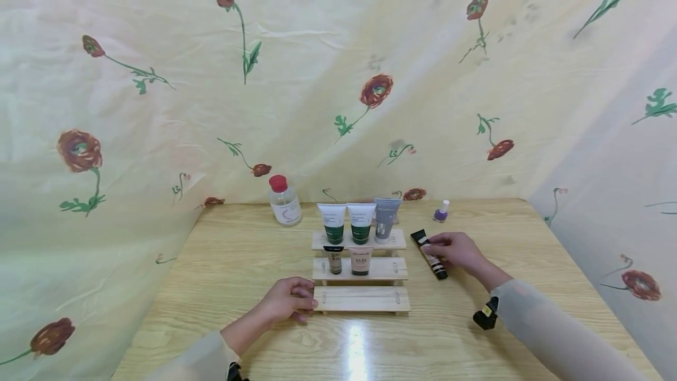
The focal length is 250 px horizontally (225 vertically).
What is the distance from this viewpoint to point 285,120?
0.554 m

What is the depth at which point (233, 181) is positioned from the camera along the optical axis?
2.397 ft

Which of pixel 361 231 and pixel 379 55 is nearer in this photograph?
pixel 379 55

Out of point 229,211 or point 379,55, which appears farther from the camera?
point 229,211

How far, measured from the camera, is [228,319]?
1.824 ft

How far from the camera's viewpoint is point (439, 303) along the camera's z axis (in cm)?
53.9

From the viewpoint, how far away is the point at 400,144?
0.609 meters

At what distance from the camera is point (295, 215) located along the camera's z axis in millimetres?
699

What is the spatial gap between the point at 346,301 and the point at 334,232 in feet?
0.539

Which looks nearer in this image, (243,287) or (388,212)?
(388,212)

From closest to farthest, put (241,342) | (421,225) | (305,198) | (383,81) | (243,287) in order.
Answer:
(241,342)
(383,81)
(243,287)
(421,225)
(305,198)

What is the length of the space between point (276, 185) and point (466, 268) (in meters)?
0.472

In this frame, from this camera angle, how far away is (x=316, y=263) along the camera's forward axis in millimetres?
554

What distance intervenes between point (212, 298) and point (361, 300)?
0.350 m

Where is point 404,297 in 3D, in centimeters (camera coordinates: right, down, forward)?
(15.5, 24.5, 51.9)

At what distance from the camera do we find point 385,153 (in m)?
0.631

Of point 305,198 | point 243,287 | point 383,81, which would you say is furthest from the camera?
point 305,198

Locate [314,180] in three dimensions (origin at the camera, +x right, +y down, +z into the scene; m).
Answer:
(-0.043, -0.032, 0.718)

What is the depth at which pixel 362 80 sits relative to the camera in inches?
19.25

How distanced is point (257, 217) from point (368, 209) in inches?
17.29

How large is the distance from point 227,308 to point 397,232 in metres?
0.434

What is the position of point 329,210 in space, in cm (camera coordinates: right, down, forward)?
(-0.2, 4.1, 46.8)

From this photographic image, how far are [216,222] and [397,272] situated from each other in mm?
550
